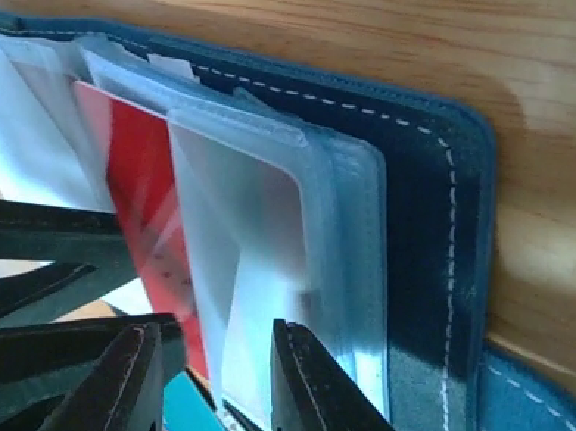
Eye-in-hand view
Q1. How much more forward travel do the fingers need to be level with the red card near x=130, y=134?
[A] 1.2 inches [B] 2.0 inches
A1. [A] 1.2 inches

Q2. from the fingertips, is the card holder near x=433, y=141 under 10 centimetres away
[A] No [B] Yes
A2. [B] Yes

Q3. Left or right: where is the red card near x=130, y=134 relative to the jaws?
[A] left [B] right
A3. [A] left

